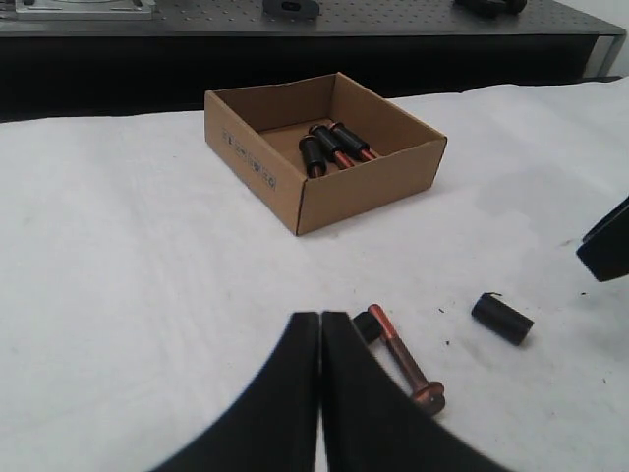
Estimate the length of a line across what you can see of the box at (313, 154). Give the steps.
Physical size: about 17.6 cm
Endpoints: (229, 166), (444, 136)
Apparent size = sqrt((444 - 229)^2 + (166 - 136)^2) = 217 px
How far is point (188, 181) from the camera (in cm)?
38.0
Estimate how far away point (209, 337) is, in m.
0.27
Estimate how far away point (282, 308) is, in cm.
29.2
